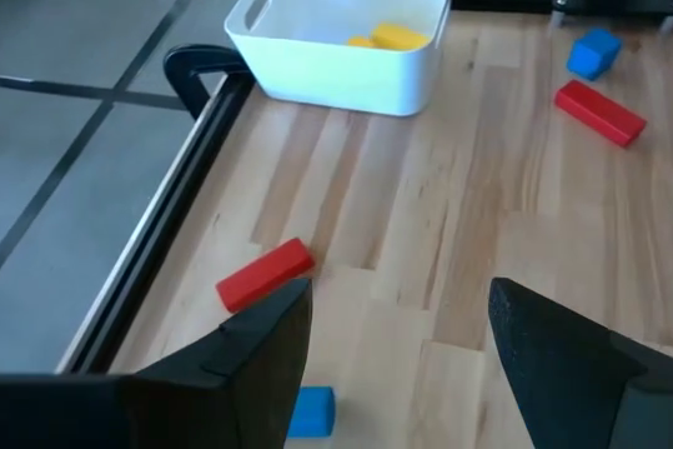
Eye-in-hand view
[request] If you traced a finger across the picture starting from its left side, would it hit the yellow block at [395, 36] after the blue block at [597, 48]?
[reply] No.
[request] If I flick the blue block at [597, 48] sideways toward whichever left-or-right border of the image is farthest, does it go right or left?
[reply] Left.
